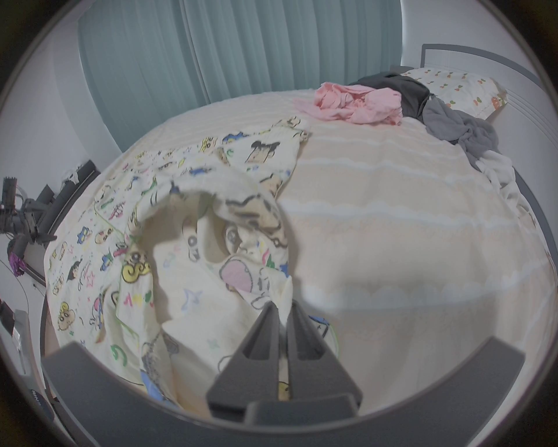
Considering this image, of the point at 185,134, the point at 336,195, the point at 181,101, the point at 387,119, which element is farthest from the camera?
the point at 181,101

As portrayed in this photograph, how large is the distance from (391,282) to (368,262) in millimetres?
21

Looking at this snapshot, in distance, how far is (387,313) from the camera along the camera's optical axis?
72 mm

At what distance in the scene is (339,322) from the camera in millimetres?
75

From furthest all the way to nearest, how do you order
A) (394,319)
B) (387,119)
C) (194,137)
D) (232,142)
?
(194,137) → (387,119) → (232,142) → (394,319)

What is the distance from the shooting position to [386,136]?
8.47 inches

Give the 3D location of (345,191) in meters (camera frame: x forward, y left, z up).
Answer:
(0.137, -0.066, 0.031)

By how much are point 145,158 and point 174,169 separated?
0.248m

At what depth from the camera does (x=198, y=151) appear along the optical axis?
0.250 m

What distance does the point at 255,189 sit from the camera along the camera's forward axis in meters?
0.096

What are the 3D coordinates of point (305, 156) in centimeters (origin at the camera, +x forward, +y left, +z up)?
(18.5, -3.5, 8.7)

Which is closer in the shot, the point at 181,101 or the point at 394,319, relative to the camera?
the point at 394,319

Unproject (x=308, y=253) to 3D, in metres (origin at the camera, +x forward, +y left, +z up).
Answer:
(0.105, -0.021, -0.021)

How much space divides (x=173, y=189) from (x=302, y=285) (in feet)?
0.332

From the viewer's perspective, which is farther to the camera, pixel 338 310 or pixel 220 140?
pixel 220 140

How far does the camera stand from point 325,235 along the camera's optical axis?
0.112 metres

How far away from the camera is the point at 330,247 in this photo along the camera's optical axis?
4.16 inches

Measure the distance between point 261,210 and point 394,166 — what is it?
18.2 cm

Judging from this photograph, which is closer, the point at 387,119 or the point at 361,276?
the point at 361,276

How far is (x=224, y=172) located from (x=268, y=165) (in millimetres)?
96

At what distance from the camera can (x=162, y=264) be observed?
0.114 meters

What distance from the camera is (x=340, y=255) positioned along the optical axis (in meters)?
0.101

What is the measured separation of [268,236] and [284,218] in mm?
36
